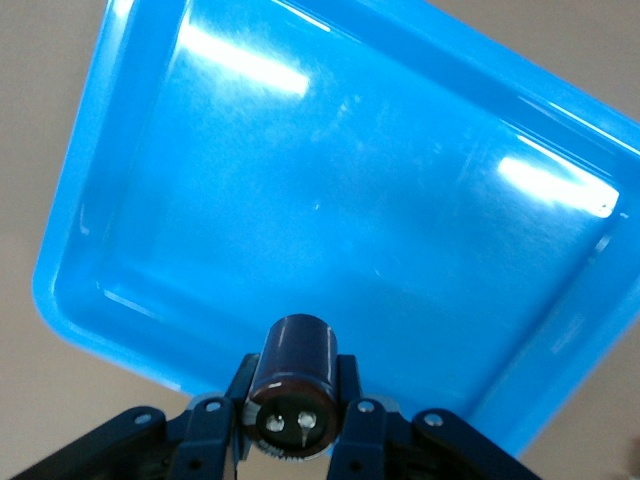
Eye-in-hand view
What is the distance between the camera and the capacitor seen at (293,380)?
12.0 centimetres
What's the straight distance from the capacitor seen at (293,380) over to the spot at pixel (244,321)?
15.6 centimetres
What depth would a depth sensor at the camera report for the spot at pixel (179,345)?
26.3 centimetres
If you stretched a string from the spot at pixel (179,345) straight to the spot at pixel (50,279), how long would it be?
8.8 centimetres
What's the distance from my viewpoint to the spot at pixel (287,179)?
23.8 centimetres
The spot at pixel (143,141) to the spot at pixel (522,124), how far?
22.3 centimetres
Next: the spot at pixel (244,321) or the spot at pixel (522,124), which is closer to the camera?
The spot at pixel (522,124)
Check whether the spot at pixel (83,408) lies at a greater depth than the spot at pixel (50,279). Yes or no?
Yes
